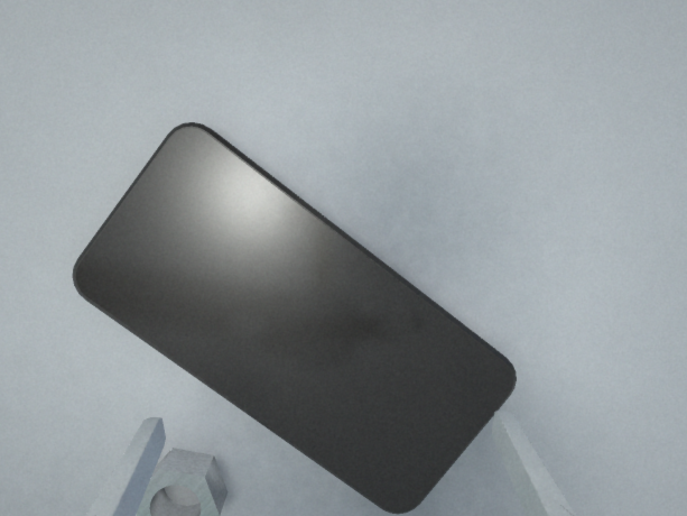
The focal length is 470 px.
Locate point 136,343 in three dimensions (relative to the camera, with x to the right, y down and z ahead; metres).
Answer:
(-0.072, 0.030, 0.160)

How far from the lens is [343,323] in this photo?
154mm

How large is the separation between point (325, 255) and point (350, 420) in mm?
57

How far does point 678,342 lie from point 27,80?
240mm

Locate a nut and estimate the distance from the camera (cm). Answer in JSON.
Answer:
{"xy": [191, 476], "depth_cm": 15.2}

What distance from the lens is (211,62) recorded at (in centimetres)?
15.0

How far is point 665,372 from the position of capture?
17.0 cm

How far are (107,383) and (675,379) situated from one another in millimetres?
203

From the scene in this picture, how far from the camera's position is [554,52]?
0.155 m

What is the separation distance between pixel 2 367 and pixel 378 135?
0.151 metres

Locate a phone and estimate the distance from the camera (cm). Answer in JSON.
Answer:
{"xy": [291, 320], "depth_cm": 15.3}

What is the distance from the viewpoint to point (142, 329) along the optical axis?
5.95 inches

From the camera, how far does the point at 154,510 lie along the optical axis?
0.511 feet

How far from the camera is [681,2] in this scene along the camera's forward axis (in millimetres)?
155

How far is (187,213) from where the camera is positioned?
147 mm

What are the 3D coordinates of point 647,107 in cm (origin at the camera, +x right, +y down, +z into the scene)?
(10.3, -5.1, 15.8)
